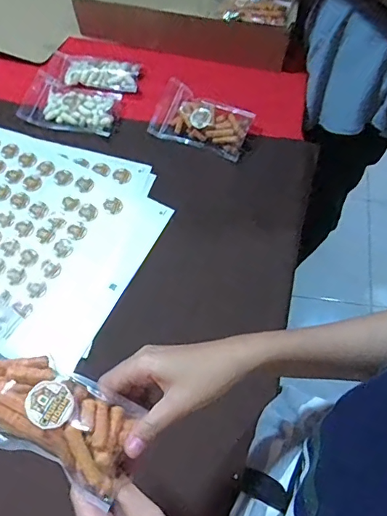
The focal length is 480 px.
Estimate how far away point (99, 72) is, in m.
0.811
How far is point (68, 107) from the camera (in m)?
0.799
